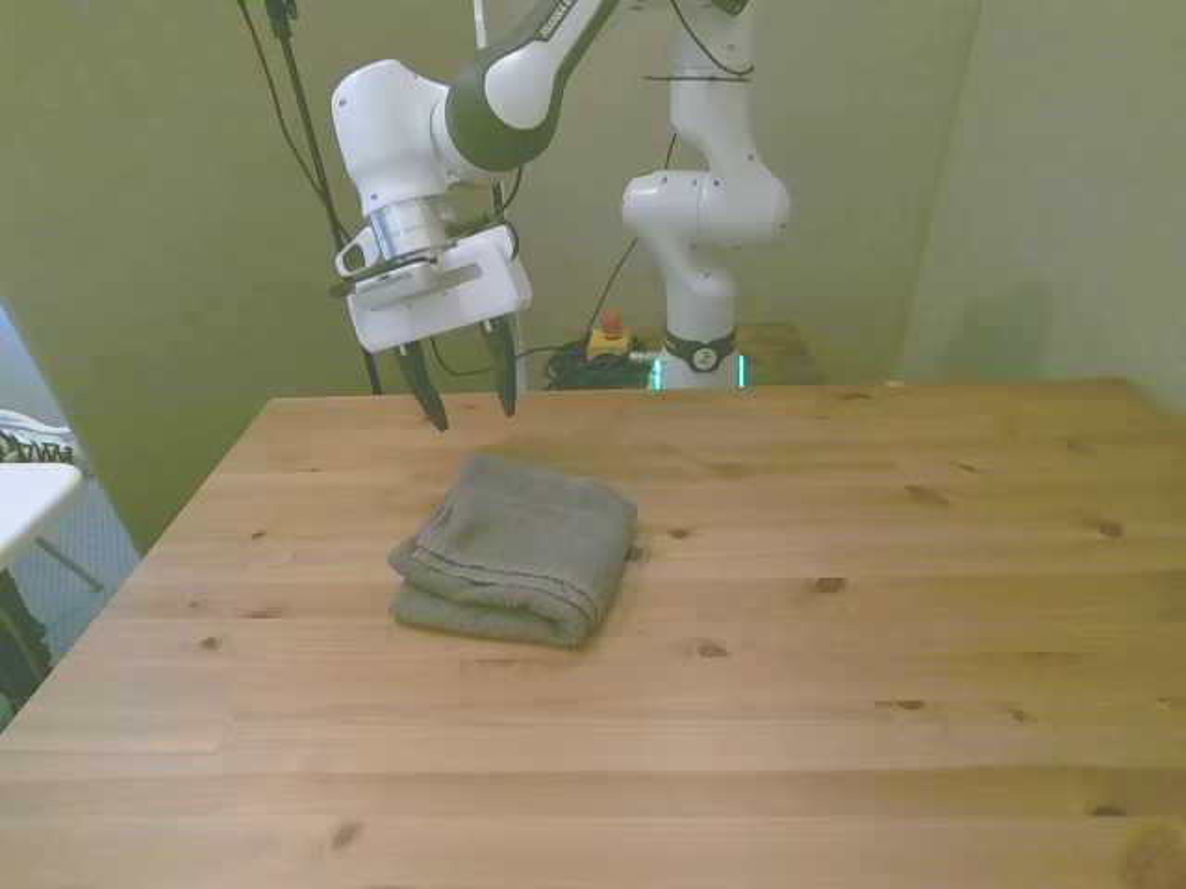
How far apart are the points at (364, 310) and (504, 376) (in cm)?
16.5
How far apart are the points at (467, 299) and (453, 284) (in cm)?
2.1
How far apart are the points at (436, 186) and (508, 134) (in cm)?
10.0
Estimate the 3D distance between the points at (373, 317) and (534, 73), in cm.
28.6
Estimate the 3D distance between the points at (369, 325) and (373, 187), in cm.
14.3
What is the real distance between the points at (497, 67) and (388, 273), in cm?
22.1
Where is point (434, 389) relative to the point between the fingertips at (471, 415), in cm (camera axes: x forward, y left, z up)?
1.3, 4.2, 2.8
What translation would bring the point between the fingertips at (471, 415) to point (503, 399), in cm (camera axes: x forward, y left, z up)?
-3.4, -3.7, 1.6
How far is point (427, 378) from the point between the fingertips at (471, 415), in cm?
6.2
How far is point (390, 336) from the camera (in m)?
0.758
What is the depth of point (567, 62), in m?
0.675
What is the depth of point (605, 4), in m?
0.705
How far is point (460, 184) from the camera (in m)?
0.750
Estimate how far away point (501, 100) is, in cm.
62.9
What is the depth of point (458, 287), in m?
0.709
